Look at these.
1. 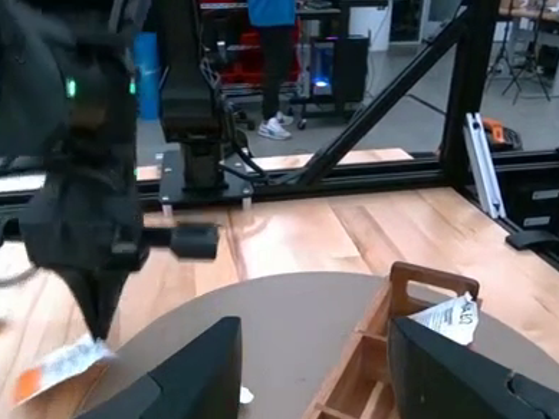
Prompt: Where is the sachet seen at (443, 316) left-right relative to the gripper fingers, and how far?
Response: 106 millimetres to the right

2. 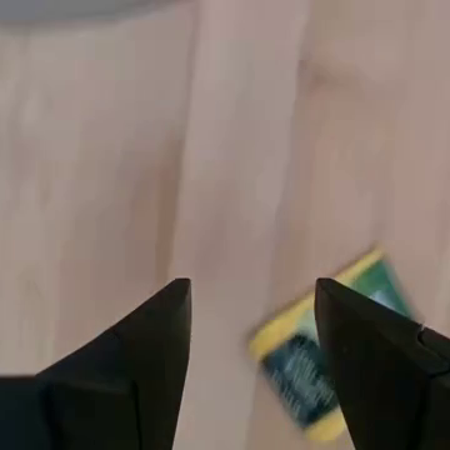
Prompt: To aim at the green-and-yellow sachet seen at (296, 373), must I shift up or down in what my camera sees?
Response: down

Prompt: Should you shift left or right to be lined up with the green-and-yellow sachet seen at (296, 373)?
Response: right

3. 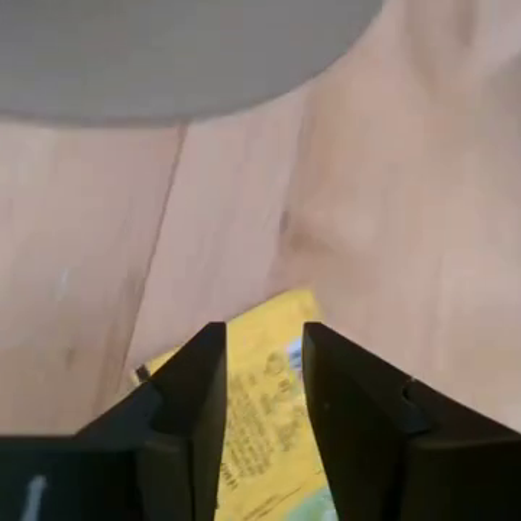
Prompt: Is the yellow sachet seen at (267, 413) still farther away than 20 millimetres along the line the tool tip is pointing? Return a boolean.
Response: true

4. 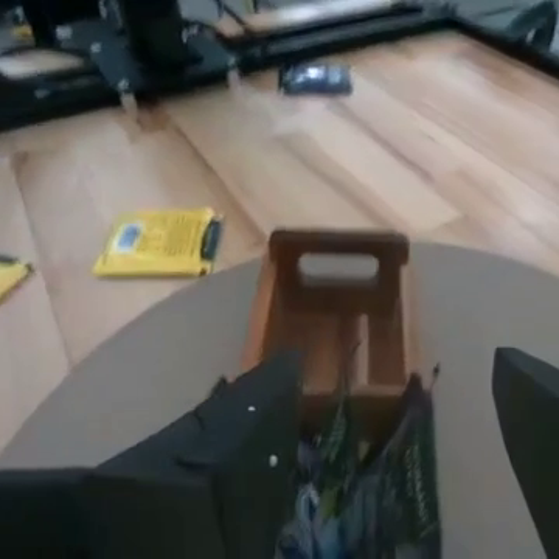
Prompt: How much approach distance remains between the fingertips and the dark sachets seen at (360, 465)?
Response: 67 millimetres

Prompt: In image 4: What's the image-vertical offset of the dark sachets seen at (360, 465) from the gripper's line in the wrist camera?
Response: 83 millimetres down

